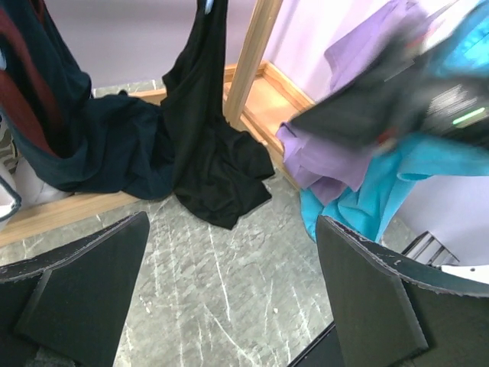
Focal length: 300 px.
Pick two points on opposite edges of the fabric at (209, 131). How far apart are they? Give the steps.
True span ≈ 31.9 cm
Opposite edges: (186, 45), (235, 222)
Span in the image = √((235 − 186)² + (222 − 45)²) = 184 px
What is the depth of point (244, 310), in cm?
48.7
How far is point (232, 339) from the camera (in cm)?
45.5
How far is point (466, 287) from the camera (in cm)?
6.3
